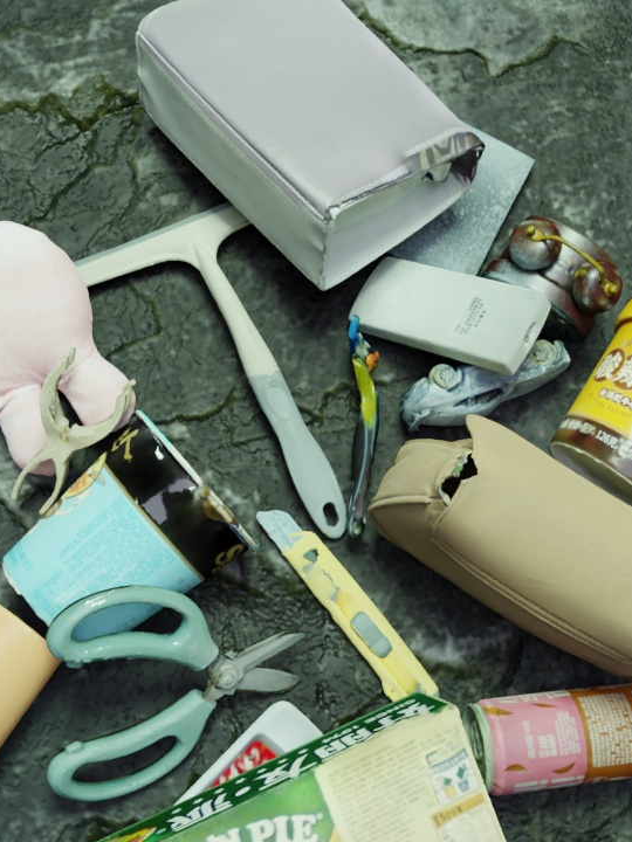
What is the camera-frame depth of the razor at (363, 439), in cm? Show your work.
Opposite edges: (358, 317), (356, 537)
Physical span parallel to the image plane: about 14.3 cm
Span in the image = sqrt((358 - 356)^2 + (537 - 317)^2) = 220 px
Focal length: about 1070 px
Depth = focal length * physical span / span in the image = 1070 * 14.3 / 220 = 69.5 cm
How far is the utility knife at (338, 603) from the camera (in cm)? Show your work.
Opposite edges: (277, 509), (414, 693)
Physical span parallel to the image plane: about 14.7 cm
Span in the image = sqrt((414 - 277)^2 + (693 - 509)^2) = 229 px
Depth = focal length * physical span / span in the image = 1070 * 14.7 / 229 = 68.7 cm
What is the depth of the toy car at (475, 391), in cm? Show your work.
Opposite edges: (402, 404), (570, 361)
Physical span parallel to the image plane: about 11.6 cm
Span in the image = sqrt((570 - 402)^2 + (404 - 361)^2) = 173 px
Depth = focal length * physical span / span in the image = 1070 * 11.6 / 173 = 71.7 cm
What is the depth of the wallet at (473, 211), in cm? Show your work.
Opposite edges: (500, 140), (429, 265)
Physical span parallel to the image plane: about 10.3 cm
Span in the image = sqrt((500 - 429)^2 + (265 - 140)^2) = 144 px
Depth = focal length * physical span / span in the image = 1070 * 10.3 / 144 = 76.5 cm
